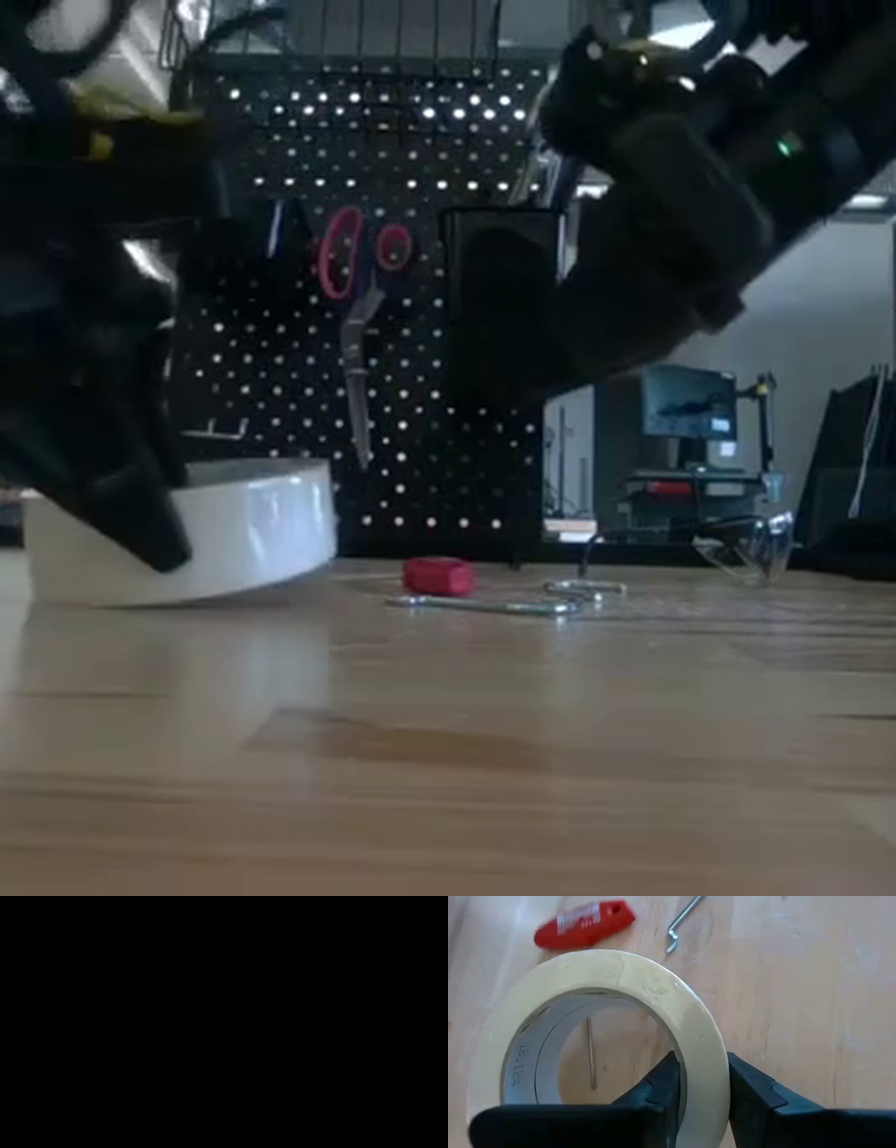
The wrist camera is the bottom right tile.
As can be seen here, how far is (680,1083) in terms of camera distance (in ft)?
0.28

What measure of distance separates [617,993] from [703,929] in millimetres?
75

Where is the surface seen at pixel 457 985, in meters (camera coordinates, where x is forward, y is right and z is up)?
(0.183, -0.177, 0.032)

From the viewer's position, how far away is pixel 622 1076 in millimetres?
131

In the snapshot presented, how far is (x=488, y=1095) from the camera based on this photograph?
9.4 centimetres

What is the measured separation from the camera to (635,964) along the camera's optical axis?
9.0 centimetres

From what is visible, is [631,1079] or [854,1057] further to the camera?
[631,1079]

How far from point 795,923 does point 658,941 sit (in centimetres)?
7.9

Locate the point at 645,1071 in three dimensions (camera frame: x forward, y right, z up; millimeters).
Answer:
(126, -16, -26)

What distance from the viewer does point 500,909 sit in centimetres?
18.8

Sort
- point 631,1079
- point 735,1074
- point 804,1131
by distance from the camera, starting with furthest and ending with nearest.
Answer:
point 631,1079
point 735,1074
point 804,1131

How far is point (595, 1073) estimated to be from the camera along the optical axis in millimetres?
137

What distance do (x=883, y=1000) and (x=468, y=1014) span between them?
0.873ft

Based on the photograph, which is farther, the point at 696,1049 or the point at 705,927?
the point at 705,927

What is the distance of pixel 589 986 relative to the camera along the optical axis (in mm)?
92

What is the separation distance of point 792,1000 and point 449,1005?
25.0 cm

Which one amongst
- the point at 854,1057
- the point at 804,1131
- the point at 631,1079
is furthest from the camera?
the point at 631,1079

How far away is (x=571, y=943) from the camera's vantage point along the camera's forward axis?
0.16 m

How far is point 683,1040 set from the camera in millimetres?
86

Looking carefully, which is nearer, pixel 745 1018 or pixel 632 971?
pixel 632 971

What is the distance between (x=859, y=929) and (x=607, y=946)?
0.14 metres

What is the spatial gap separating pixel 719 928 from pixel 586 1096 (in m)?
0.13

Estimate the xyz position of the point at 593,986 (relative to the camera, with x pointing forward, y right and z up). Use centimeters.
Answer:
(9.1, -3.2, 1.5)
